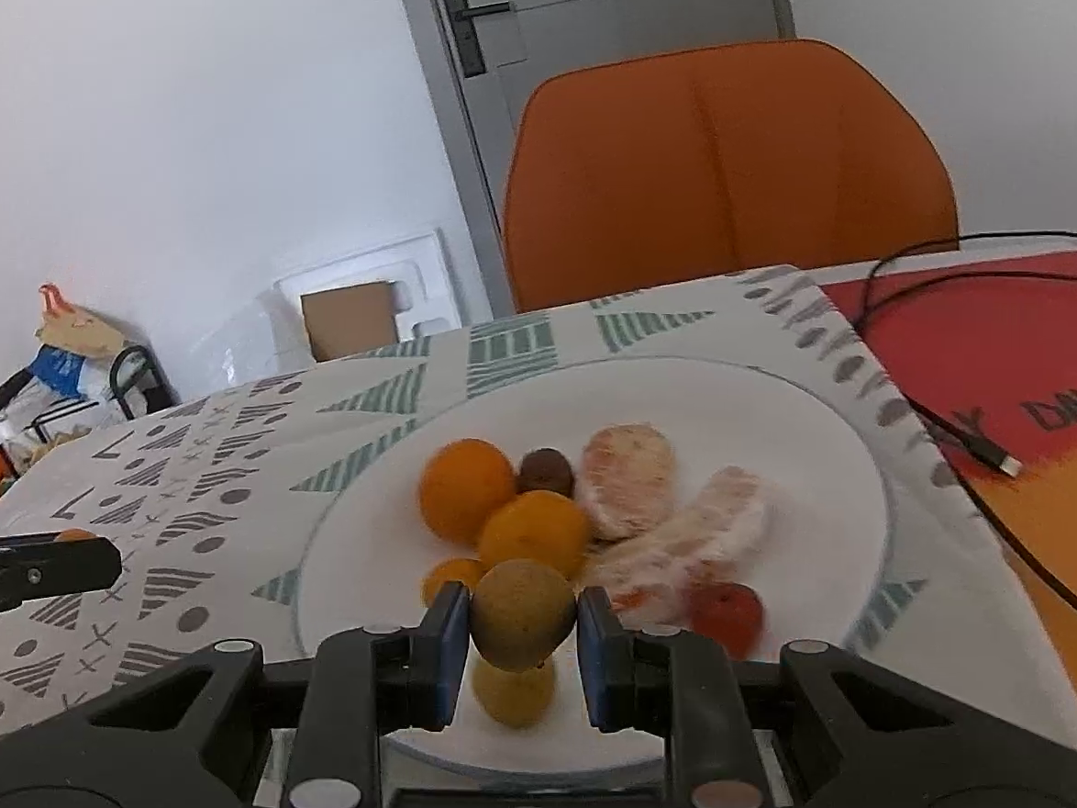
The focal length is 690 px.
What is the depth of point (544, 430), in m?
0.309
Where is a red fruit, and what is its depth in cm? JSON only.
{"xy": [727, 617], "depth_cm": 19.5}
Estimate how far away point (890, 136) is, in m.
0.589
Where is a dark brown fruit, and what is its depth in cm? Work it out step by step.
Pixel: (546, 470)
Endpoints: (518, 468), (574, 474)
Span in pixels = sqrt((574 - 518)^2 + (474 - 468)^2) = 56 px
True span ≈ 2.3 cm
Depth = focal length * true span / span in pixels = 690 * 2.3 / 56 = 28.3 cm
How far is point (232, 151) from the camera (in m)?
1.529
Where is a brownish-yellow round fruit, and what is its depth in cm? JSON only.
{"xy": [525, 612], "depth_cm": 12.4}
